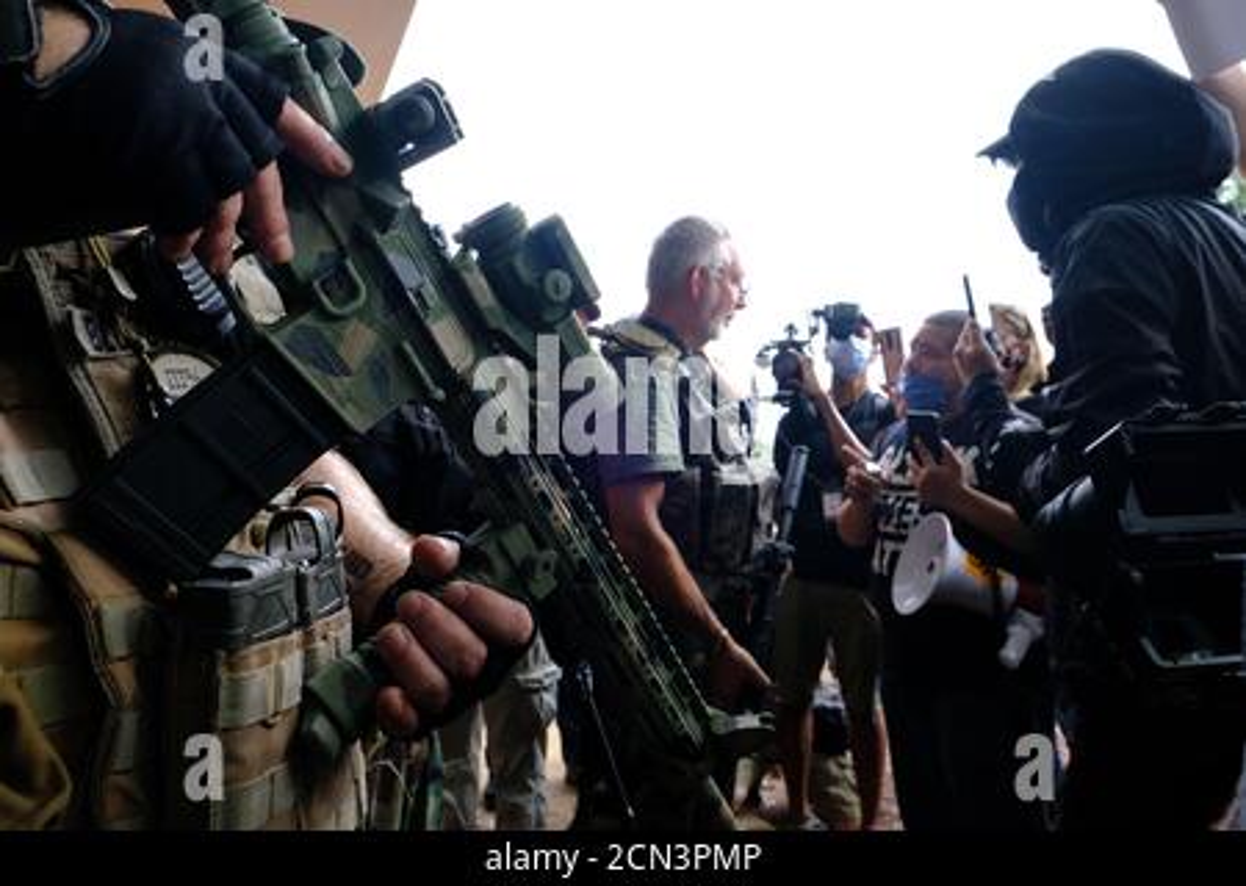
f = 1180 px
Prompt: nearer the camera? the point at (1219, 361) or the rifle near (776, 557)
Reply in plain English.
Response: Of the point at (1219, 361) and the rifle near (776, 557), the camera is closer to the point at (1219, 361).

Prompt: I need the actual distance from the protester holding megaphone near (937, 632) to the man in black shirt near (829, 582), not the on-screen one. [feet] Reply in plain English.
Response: As the crow flies, the protester holding megaphone near (937, 632) to the man in black shirt near (829, 582) is 3.0 feet.

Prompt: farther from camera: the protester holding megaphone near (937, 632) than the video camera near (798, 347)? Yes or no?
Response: no

